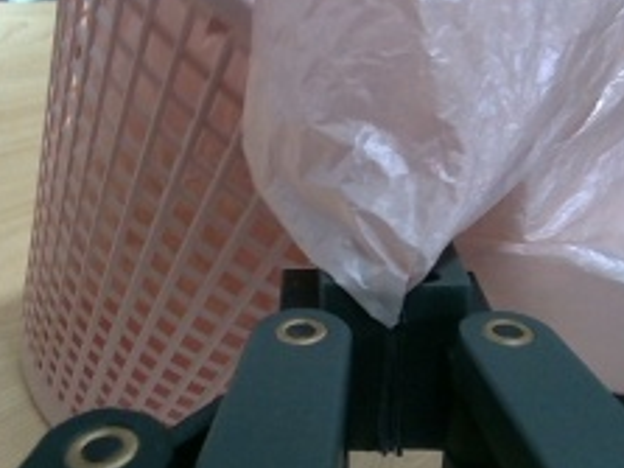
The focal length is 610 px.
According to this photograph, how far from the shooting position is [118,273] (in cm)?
20.3

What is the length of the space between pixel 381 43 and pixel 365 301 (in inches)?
1.56

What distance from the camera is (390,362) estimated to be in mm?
88

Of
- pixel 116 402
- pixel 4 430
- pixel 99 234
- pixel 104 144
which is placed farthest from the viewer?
pixel 4 430

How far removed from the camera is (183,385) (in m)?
0.217

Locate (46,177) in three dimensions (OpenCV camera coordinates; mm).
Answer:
(-96, -20, 222)

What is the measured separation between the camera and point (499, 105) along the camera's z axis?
0.094 m

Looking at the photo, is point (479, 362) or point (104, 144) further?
point (104, 144)

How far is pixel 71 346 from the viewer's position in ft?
0.810

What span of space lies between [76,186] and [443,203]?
147mm

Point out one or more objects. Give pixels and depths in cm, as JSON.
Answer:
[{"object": "basket wall", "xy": [144, 208], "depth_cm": 18.0}, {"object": "bag", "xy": [465, 124], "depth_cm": 9.2}]

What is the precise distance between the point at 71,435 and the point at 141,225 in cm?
12.9

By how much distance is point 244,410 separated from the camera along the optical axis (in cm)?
6.2

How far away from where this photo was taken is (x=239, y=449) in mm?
57

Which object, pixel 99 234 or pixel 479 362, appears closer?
pixel 479 362

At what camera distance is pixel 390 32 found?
93mm

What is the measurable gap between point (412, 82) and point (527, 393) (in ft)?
0.161

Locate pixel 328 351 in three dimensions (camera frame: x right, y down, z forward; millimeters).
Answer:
(2, 14, 73)
